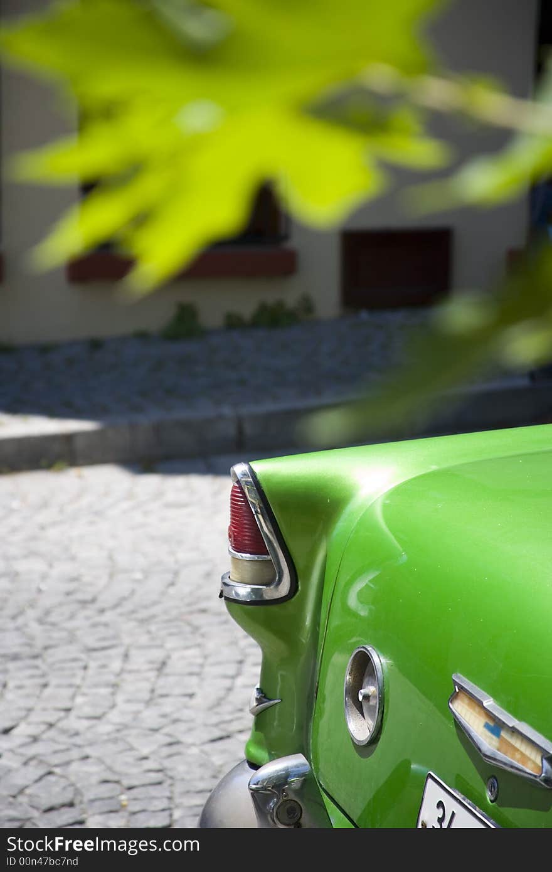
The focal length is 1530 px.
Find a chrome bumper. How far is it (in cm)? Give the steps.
Position in the image: (268, 796)
Opposite edges: (205, 803), (318, 793)
Span in pixels = sqrt((318 - 205)**2 + (803 - 793)**2) = 113 px
Real span ~ 19.1 cm
Distance from the camera = focal length * real span / span in pixels = 1530 * 19.1 / 113 = 258.6 cm
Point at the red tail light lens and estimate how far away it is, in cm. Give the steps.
Position in the image: (243, 525)
Opposite edges: (233, 485), (251, 552)
Span in pixels = sqrt((251 - 233)**2 + (552 - 485)**2) = 69 px
Real span ~ 12.5 cm
Distance from the camera = focal length * real span / span in pixels = 1530 * 12.5 / 69 = 277.2 cm
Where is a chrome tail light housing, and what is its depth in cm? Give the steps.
Position in the image: (256, 547)
Opposite edges: (241, 463), (264, 604)
Span in pixels = sqrt((264 - 241)**2 + (604 - 463)**2) = 143 px
Real span ~ 25.2 cm
Distance from the camera = focal length * real span / span in pixels = 1530 * 25.2 / 143 = 269.6 cm
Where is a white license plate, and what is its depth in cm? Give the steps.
Position in the image: (447, 808)
Opposite edges: (422, 797), (495, 826)
Span in pixels = sqrt((495 - 422)**2 + (826 - 797)**2) = 79 px
Real span ~ 11.1 cm
Distance from the camera = focal length * real span / span in pixels = 1530 * 11.1 / 79 = 215.0 cm
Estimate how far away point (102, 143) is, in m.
1.222
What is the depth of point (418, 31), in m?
1.203
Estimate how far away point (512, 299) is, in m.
1.209
